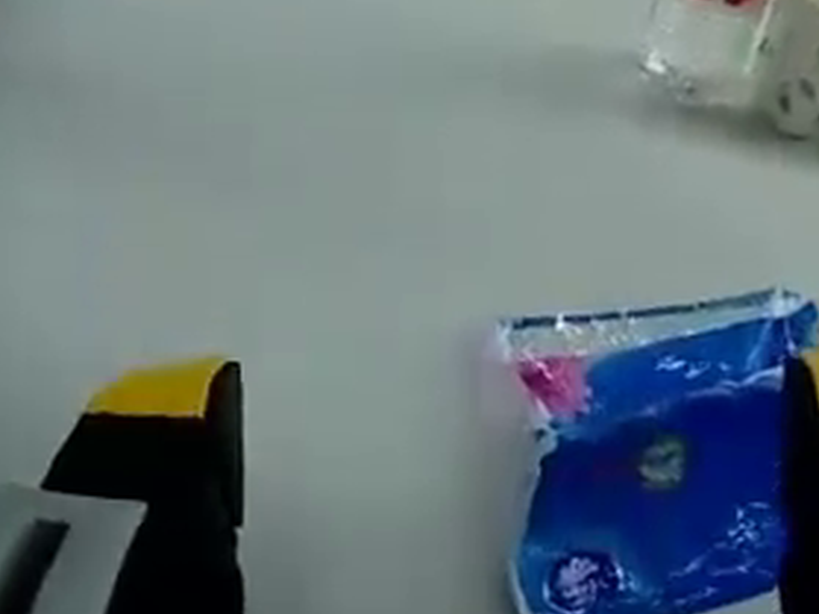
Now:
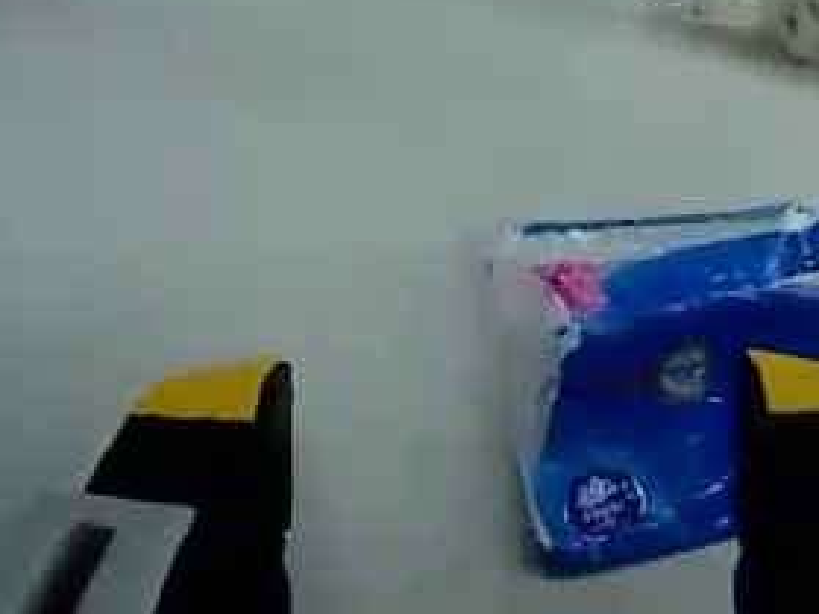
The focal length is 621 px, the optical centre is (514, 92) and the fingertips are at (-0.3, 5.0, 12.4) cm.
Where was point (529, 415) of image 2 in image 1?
[511, 506]
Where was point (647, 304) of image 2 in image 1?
[629, 398]
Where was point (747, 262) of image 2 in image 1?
[729, 353]
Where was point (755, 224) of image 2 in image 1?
[740, 312]
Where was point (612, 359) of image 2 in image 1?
[591, 455]
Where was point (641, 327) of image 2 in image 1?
[616, 429]
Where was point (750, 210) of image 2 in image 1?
[735, 297]
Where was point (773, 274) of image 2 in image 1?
[755, 365]
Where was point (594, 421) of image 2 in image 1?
[575, 508]
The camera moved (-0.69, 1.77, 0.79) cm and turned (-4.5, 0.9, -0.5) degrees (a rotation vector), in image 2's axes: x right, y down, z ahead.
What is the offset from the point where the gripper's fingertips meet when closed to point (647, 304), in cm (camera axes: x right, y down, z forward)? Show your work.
Same point in image 1: (629, 398)
Lens distortion: too large to triangulate
Depth by eye ≈ 17.5 cm
Right of the camera ≈ 4.0 cm
Down from the camera ≈ 6.3 cm
Offset = (right, down, depth) − fingertips = (4.0, 6.3, 17.5) − (-0.3, 5.0, 12.4) = (4.3, 1.3, 5.1) cm
Between the fingers? no
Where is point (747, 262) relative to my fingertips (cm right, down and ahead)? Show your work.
Same point in image 1: (729, 353)
Lens distortion: too large to triangulate
Depth by eye ≈ 19.3 cm
Right of the camera ≈ 7.8 cm
Down from the camera ≈ 5.7 cm
Offset = (right, down, depth) − fingertips = (7.8, 5.7, 19.3) − (-0.3, 5.0, 12.4) = (8.1, 0.7, 6.9) cm
Between the fingers? no
